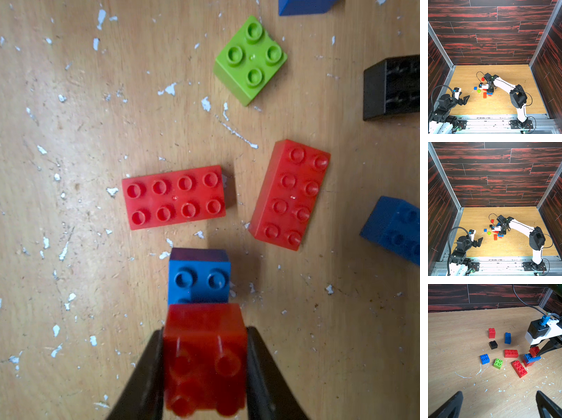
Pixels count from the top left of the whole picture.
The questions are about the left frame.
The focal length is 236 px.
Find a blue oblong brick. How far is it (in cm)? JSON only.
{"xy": [198, 280], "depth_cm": 11.7}
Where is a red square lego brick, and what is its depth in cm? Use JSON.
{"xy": [204, 363], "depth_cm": 7.7}
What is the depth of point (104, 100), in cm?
15.7
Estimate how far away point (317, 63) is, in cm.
15.7
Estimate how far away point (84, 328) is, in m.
0.183
